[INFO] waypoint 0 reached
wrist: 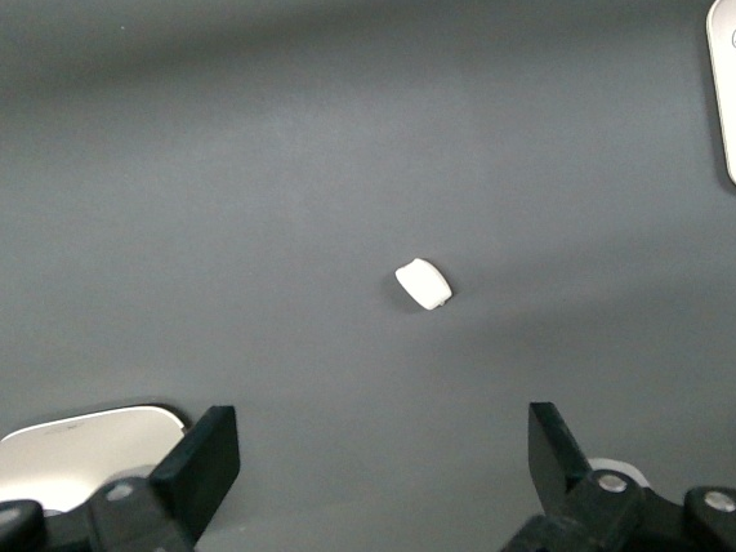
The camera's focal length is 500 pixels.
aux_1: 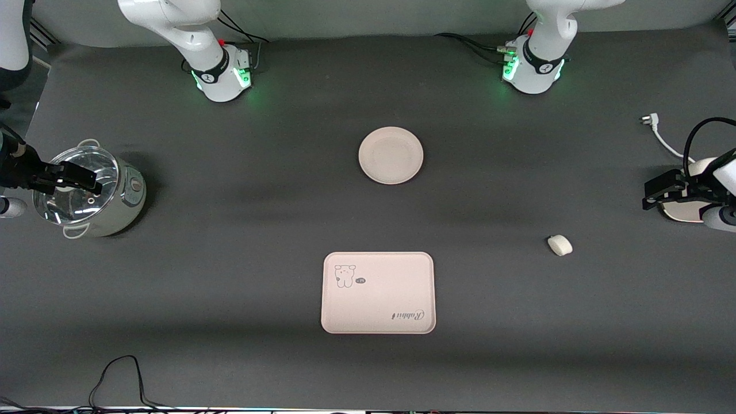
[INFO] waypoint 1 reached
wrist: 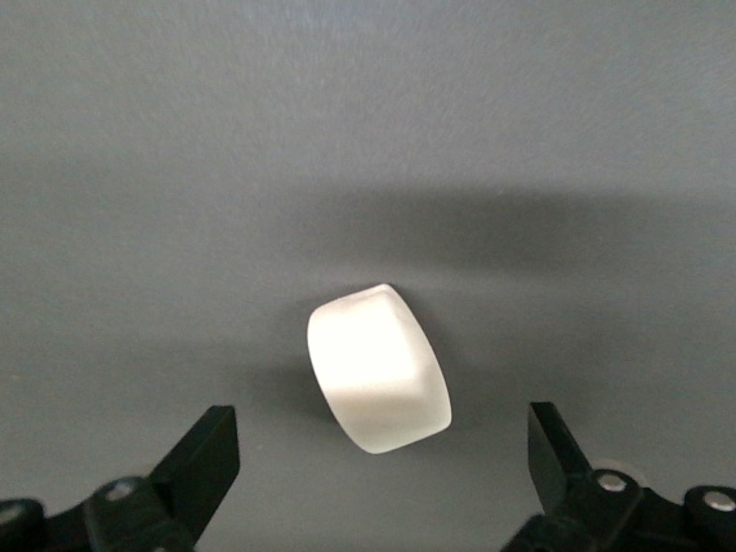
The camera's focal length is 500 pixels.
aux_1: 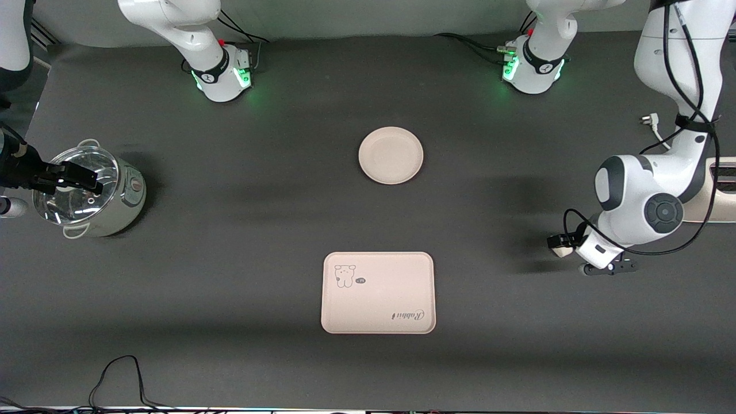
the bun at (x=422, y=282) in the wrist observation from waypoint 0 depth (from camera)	55.0 cm
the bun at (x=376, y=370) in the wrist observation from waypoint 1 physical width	4.1 cm
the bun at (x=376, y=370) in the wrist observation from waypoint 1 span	5.8 cm
